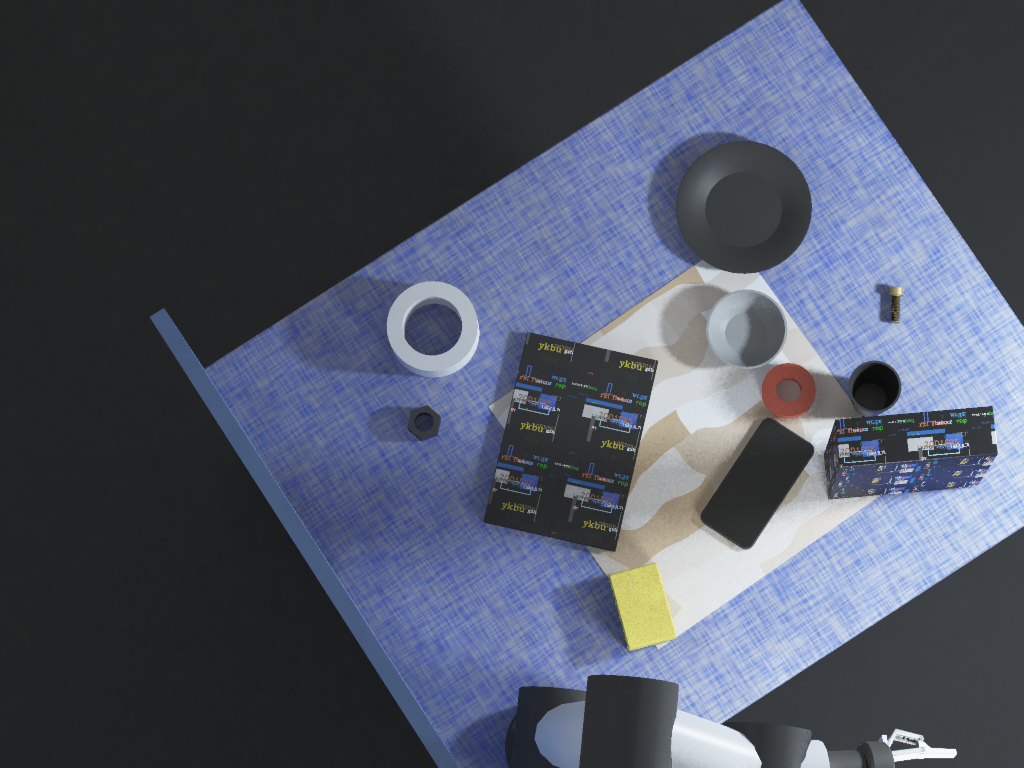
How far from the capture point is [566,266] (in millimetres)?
4821

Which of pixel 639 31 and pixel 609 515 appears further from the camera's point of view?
pixel 639 31

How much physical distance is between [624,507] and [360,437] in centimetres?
34.8

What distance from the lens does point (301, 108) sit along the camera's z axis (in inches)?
220.36

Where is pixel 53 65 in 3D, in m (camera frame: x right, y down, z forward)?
(-0.684, -0.475, 5.621)

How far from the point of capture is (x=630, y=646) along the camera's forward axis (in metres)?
4.701

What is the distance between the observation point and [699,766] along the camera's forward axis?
4317mm

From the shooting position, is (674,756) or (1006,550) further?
(1006,550)

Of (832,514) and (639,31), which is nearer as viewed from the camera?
(832,514)

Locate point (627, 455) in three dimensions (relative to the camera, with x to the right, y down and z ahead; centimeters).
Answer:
(14.6, 9.0, 476.6)

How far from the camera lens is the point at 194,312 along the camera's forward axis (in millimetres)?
5551

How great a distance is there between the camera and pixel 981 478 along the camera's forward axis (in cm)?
468.2

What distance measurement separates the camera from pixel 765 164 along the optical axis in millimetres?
4823

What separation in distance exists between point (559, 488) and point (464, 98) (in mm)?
1007

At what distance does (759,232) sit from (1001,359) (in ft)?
1.139

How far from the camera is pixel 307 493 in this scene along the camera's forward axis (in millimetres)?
4782

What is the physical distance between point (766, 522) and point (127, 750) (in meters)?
1.175

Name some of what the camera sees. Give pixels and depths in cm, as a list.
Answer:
- bowl [746, 329]: 479.4 cm
- bolt [895, 303]: 478.4 cm
